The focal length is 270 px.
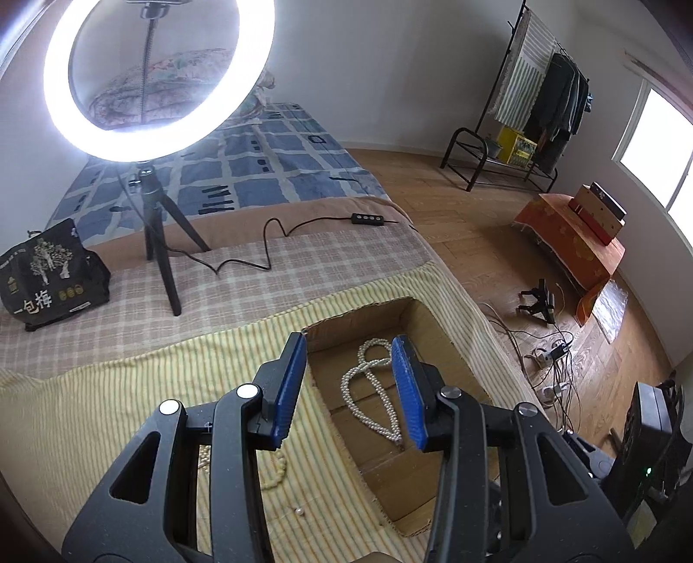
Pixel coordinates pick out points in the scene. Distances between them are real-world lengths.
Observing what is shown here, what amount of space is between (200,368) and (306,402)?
137 millimetres

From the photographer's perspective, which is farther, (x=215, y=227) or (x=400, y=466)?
(x=215, y=227)

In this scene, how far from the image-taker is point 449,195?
149.8cm

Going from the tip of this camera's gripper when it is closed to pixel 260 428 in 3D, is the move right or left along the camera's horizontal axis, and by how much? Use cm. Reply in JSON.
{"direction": "left", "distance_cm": 2.3}

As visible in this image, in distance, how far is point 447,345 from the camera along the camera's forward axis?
31.1 centimetres

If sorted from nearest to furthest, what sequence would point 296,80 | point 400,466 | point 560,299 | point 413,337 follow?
point 400,466
point 413,337
point 560,299
point 296,80

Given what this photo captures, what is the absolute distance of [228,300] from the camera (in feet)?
1.169

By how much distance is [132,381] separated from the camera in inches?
9.26

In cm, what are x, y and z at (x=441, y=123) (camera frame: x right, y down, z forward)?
(72.2, -115.2, 172.2)

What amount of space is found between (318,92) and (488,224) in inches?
49.38

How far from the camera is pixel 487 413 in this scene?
7.0 cm

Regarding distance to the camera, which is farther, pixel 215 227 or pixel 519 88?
pixel 519 88

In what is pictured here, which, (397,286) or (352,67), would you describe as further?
(352,67)

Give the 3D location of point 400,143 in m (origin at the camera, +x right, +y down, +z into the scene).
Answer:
(0.388, -0.953, 1.762)

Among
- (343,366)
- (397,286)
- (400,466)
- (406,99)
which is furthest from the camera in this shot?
(406,99)

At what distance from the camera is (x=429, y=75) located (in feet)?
4.523

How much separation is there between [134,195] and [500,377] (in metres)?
0.852

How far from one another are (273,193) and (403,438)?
0.548 m

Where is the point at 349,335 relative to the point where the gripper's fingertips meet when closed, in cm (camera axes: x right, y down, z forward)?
(0.3, 4.5, 20.6)

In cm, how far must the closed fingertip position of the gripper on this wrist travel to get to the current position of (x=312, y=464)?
20.6

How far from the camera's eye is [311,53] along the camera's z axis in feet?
3.533

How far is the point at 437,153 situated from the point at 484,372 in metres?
2.024

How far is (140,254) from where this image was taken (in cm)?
36.8

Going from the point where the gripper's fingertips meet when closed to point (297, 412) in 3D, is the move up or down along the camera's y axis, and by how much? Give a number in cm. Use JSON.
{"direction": "down", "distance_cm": 12.6}

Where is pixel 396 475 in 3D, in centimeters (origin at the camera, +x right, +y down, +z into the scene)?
(5.5, 22.9, 23.5)

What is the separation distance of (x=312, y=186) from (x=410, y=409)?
0.622 meters

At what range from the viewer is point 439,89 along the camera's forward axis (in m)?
1.488
